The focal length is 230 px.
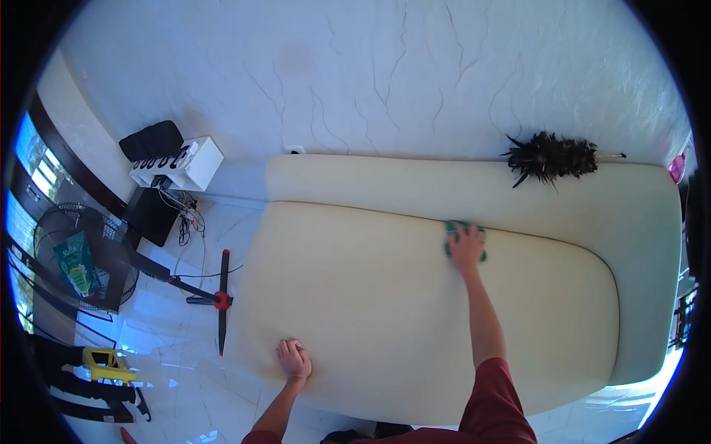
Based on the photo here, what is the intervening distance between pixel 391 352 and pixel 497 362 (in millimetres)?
306

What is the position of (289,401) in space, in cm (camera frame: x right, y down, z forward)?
(-16.7, 43.6, 42.8)

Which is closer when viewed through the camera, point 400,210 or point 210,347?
point 400,210

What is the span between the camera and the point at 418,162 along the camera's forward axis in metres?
0.708

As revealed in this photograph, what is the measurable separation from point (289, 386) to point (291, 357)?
0.085 m

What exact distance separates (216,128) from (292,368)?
91.2 centimetres

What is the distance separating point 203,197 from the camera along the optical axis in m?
1.315

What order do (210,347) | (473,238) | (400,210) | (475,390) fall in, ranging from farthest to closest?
1. (210,347)
2. (400,210)
3. (473,238)
4. (475,390)

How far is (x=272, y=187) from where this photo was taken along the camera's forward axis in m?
0.834

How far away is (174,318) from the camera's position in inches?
38.03

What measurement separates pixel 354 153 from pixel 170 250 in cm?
146.3

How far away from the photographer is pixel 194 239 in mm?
1233

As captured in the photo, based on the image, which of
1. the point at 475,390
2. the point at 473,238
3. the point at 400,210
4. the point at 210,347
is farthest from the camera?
the point at 210,347

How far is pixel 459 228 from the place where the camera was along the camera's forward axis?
2.040 feet

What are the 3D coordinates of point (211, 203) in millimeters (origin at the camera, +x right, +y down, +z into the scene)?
(-995, -162, 1331)

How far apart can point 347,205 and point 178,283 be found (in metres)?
0.787

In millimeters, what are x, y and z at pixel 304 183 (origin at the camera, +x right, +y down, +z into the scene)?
(-187, -161, 810)

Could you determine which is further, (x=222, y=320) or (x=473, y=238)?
(x=222, y=320)

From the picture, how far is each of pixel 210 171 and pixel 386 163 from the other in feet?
2.476

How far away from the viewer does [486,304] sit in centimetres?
42.5

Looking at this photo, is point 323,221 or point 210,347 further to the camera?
point 210,347

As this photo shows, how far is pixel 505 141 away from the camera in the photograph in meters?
0.535

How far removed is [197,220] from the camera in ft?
4.117
